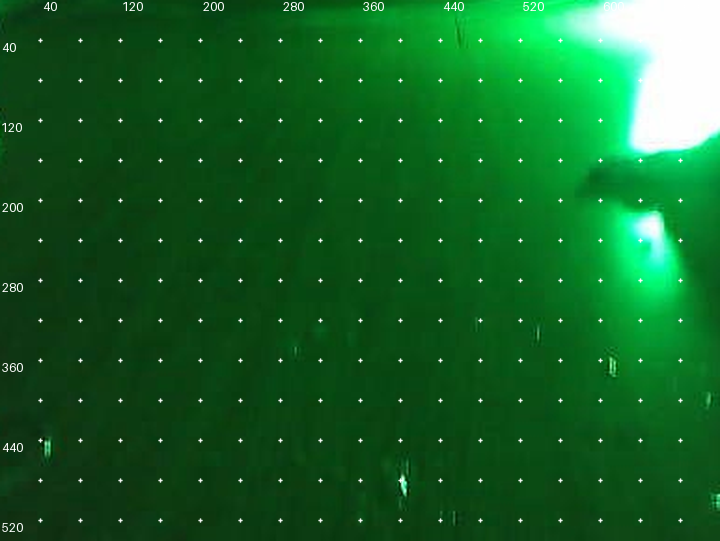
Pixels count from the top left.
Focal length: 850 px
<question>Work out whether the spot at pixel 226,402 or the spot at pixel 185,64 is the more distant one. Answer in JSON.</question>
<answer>{"answer": "spot at pixel 185,64"}</answer>
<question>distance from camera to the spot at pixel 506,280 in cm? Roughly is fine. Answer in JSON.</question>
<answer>{"answer_cm": 54}</answer>
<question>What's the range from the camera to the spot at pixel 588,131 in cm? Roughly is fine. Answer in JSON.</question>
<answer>{"answer_cm": 83}</answer>
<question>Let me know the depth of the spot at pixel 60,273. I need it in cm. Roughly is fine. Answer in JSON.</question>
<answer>{"answer_cm": 56}</answer>
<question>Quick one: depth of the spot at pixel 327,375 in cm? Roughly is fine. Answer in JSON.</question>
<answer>{"answer_cm": 45}</answer>
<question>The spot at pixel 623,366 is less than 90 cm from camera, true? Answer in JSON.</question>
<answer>{"answer": true}</answer>
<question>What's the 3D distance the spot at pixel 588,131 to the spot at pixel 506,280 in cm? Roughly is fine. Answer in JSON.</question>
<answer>{"answer_cm": 35}</answer>
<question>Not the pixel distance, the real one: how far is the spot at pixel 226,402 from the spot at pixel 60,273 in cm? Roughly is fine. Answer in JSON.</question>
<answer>{"answer_cm": 20}</answer>
